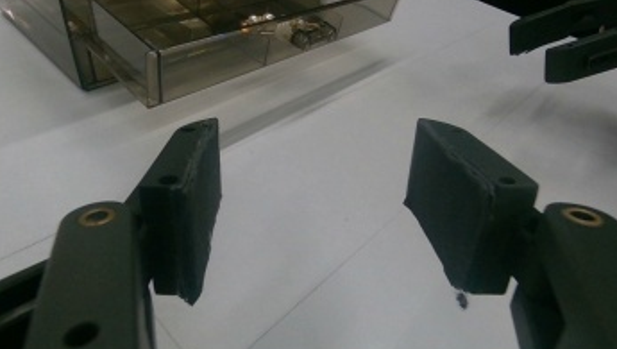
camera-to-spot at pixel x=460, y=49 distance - 39.3 centimeters
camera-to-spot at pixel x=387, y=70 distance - 33.0 centimeters
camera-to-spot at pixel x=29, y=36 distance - 25.9 centimeters
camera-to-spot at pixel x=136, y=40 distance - 17.5 centimeters
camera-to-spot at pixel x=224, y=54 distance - 20.1 centimeters
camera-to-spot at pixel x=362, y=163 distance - 23.3 centimeters
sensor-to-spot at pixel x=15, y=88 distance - 22.3 centimeters
